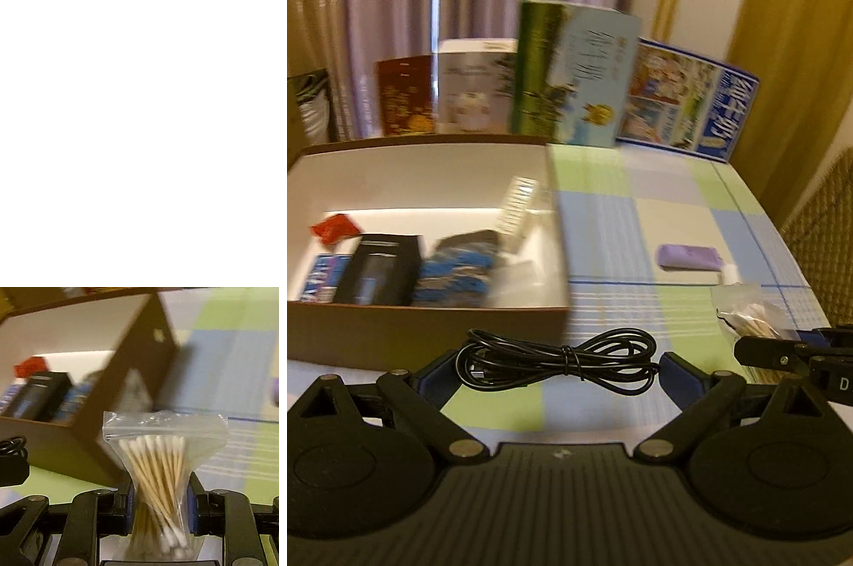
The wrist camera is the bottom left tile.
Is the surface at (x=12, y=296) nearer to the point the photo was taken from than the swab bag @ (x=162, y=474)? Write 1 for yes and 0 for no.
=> 0
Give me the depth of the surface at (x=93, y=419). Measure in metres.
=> 0.281
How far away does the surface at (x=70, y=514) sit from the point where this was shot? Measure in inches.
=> 3.3
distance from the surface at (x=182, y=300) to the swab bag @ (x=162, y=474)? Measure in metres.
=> 0.505
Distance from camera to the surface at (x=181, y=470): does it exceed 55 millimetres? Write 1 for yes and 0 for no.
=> 1
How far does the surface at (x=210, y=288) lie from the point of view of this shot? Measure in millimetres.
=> 550
